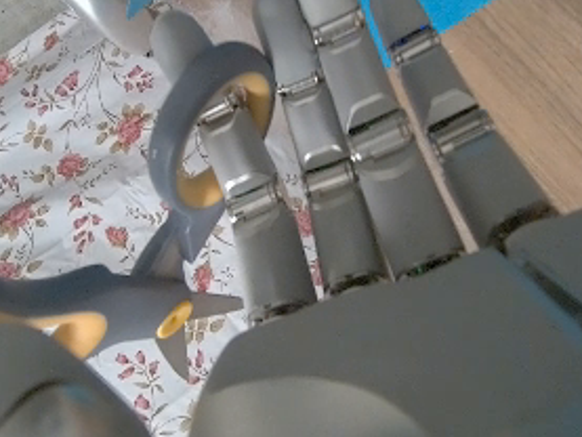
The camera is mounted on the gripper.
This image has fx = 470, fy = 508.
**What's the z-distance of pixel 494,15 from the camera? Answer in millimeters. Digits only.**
226

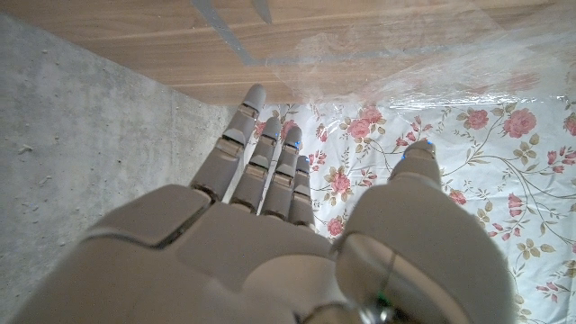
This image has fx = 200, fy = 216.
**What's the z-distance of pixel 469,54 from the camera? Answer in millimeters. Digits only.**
282

